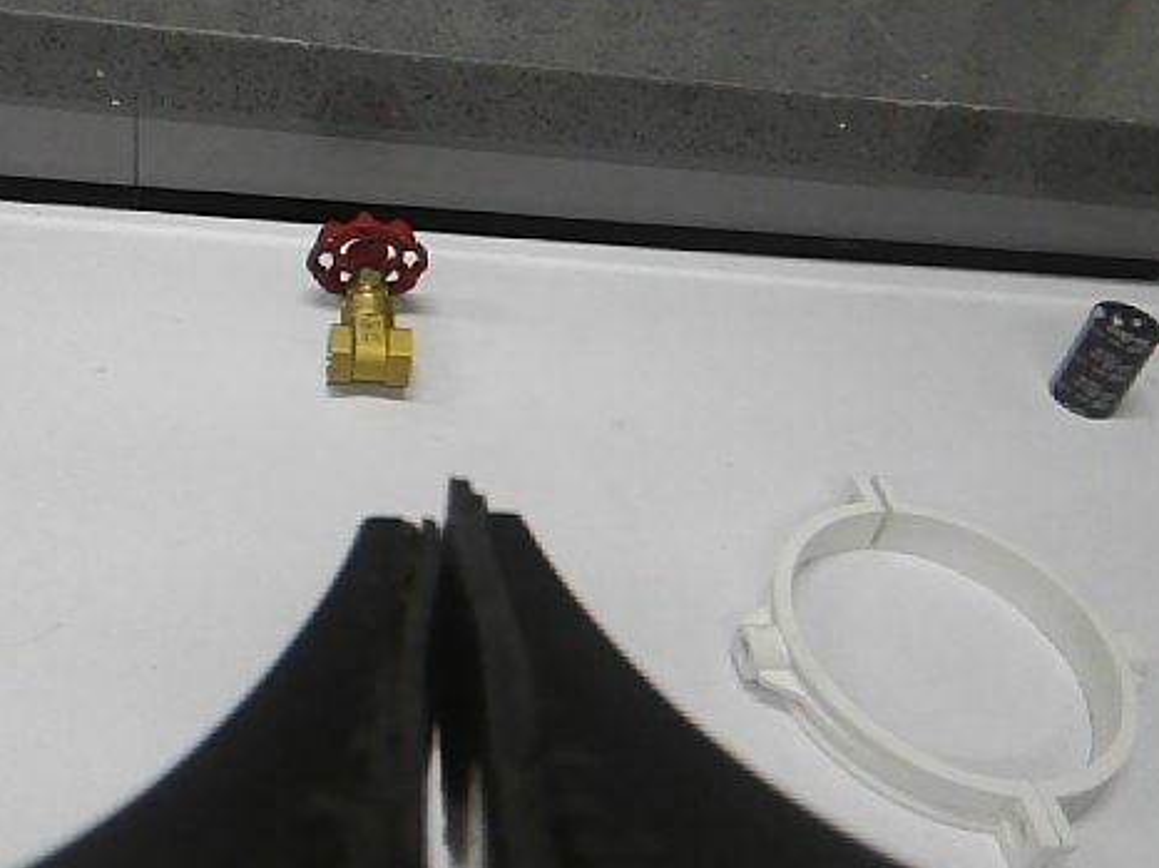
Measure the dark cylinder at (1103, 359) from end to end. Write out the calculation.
Physical size ≈ 5.1 cm
Endpoints: (1071, 408), (1137, 309)
Apparent size = sqrt((1137 - 1071)^2 + (408 - 309)^2) = 119 px
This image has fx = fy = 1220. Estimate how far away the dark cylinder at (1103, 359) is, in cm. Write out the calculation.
Distance = focal length * physical size / apparent size = 1220 * 5.1 / 119 = 52.3 cm
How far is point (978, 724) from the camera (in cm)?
40.7
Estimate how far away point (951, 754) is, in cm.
39.6
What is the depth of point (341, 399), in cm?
49.6
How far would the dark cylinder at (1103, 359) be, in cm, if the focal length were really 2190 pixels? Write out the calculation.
Distance = focal length * physical size / apparent size = 2190 * 5.1 / 119 = 93.9 cm
